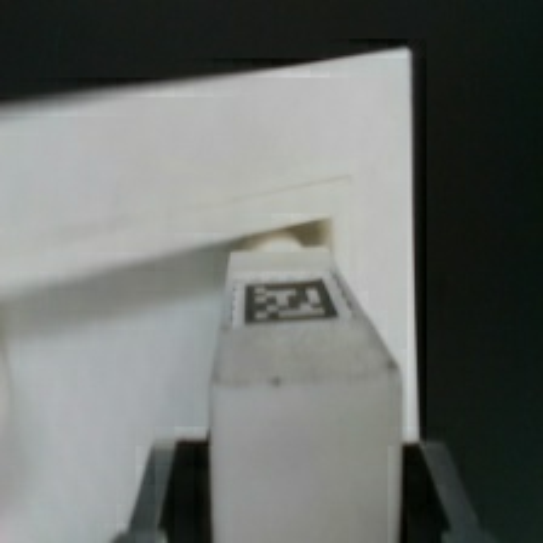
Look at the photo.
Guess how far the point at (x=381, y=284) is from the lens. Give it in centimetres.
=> about 13cm
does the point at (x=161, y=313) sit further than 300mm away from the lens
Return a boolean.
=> false
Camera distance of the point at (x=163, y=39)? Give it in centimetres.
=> about 14cm
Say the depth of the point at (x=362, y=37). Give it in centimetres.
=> about 14cm
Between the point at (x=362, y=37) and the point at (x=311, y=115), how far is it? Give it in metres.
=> about 0.04m
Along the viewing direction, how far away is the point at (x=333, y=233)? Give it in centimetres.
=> about 13cm
